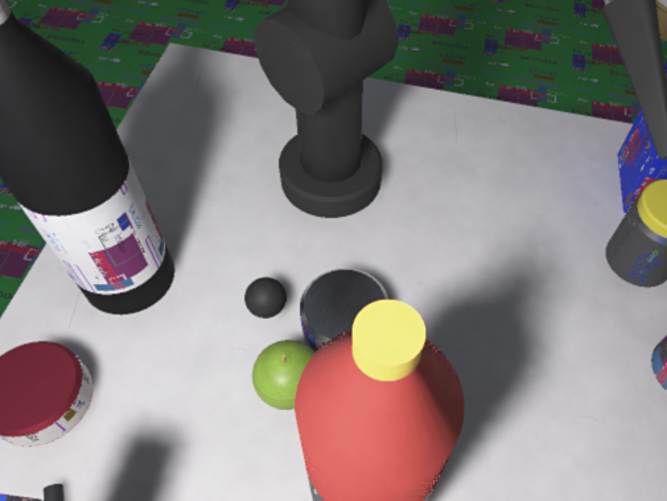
[INFO] pixel 182,146 observed depth (centimeters): 73.8
[INFO] lens-to-can at 336,303 distance (centimeters): 57.3
[INFO] the bottle at 377,428 observed depth (centimeters): 27.1
[INFO] pixel 54,385 depth (from camera) (centimeters): 53.5
[INFO] pixel 141,175 camera depth (centimeters): 71.3
